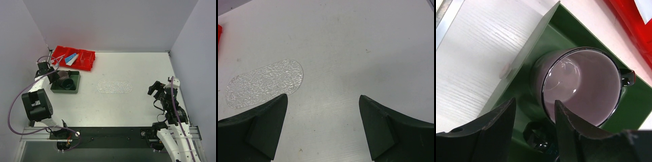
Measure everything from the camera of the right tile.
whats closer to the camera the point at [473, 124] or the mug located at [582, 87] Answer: the point at [473, 124]
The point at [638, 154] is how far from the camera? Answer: 0.03 m
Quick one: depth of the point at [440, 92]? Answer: 0.19 m
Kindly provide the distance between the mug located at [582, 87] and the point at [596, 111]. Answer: 0.05 m
